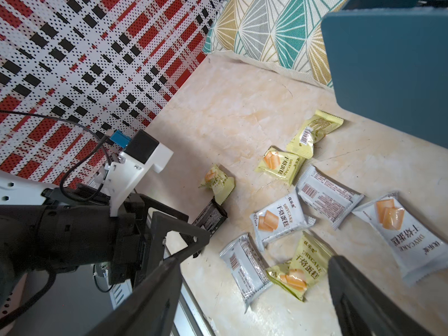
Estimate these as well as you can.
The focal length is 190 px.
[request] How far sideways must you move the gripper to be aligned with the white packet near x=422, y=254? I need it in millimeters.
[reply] Right: 169 mm
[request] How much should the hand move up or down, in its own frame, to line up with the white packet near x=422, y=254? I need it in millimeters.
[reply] Down: 70 mm
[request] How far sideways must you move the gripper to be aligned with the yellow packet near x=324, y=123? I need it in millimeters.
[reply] Right: 109 mm
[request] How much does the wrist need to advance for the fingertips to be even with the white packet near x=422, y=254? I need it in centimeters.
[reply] 7 cm
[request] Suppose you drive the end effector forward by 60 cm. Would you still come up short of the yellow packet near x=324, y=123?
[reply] No
